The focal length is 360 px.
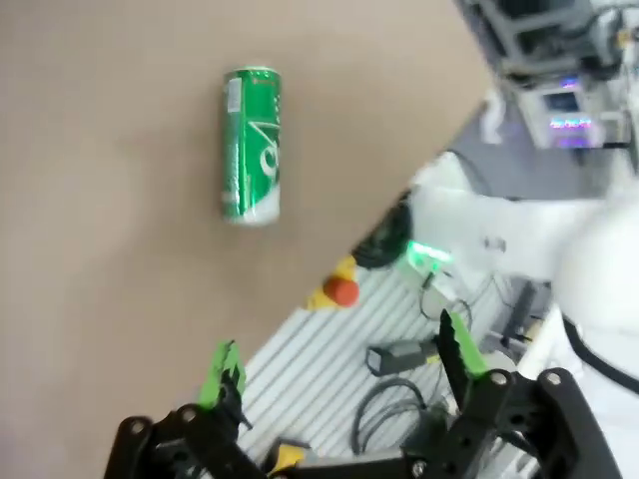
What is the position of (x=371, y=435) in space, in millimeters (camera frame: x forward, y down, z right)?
(654, 381, 104)

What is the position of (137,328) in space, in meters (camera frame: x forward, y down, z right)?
(0.308, 0.079, -0.174)

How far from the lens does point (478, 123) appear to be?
1888 mm

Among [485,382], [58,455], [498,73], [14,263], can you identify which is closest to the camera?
[485,382]

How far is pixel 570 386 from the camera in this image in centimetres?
8.2

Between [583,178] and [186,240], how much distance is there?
140.26 inches

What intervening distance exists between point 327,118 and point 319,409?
0.479 m

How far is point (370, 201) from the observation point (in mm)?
416

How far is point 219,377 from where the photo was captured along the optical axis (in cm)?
11.2

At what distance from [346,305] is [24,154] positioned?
40.5 centimetres

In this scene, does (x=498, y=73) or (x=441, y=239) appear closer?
(x=441, y=239)

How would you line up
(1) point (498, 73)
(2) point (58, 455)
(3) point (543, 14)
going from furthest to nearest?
(1) point (498, 73) → (3) point (543, 14) → (2) point (58, 455)

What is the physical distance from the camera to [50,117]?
240mm

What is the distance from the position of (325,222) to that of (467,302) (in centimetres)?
47.9

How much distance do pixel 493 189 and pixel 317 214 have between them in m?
1.989

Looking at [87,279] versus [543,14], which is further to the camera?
[543,14]

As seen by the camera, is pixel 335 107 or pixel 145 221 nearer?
pixel 145 221

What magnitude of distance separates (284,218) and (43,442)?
0.369m

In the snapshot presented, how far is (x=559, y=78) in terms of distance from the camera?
5.785 ft

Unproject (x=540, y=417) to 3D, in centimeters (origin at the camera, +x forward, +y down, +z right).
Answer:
(8.5, 5.1, 6.5)

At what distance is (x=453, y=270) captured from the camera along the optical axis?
0.587 metres

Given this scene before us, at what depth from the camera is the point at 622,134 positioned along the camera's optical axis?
206.1 cm

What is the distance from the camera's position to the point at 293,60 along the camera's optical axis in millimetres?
344
